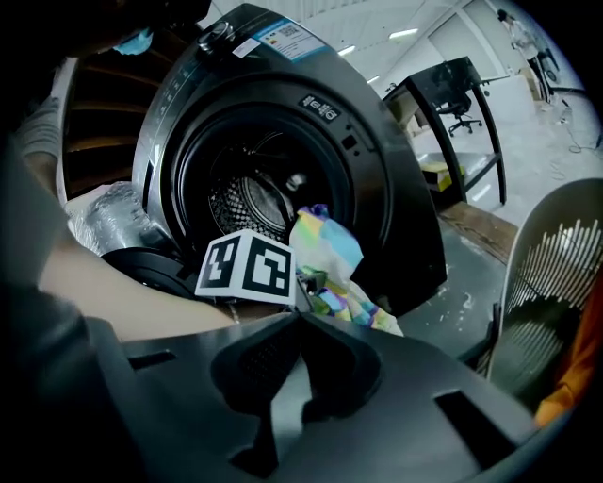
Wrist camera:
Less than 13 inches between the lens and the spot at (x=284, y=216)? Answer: no
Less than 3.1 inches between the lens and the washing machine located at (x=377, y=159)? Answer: no
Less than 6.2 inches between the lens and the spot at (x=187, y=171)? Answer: no
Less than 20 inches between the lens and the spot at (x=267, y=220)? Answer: no
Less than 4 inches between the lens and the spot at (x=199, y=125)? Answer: no
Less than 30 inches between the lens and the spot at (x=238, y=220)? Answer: yes
